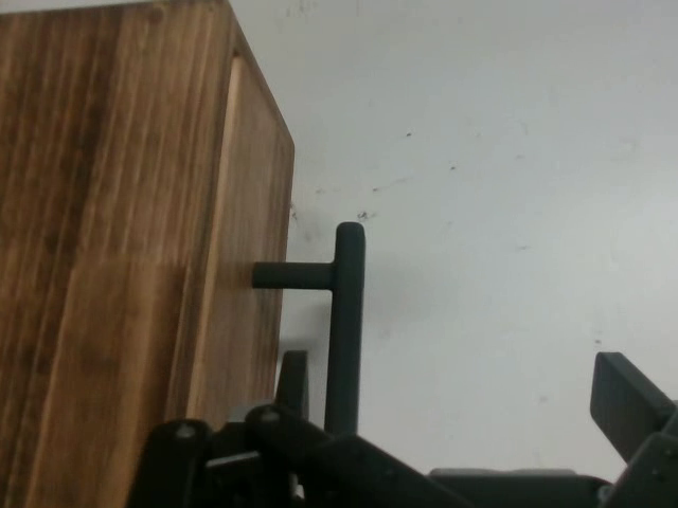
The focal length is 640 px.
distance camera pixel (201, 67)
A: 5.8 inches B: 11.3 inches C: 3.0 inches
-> B
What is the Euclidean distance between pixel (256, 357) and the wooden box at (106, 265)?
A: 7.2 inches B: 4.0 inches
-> B
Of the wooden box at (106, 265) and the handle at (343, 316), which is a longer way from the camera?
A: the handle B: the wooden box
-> A
